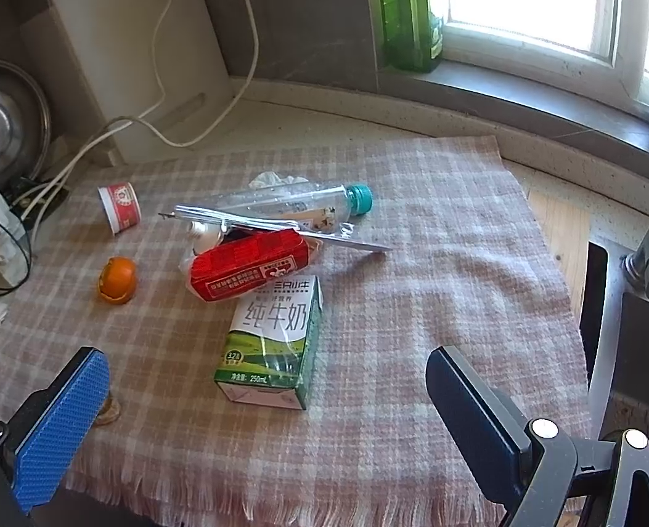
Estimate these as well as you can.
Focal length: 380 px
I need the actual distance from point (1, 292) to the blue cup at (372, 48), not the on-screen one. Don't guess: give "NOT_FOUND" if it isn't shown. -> NOT_FOUND
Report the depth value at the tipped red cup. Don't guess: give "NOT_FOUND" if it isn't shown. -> 16.6 in.
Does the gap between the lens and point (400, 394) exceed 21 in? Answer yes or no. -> No.
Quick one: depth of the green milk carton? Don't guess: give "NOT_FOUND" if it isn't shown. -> 10.9 in.
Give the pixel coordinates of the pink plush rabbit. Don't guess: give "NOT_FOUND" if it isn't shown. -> NOT_FOUND
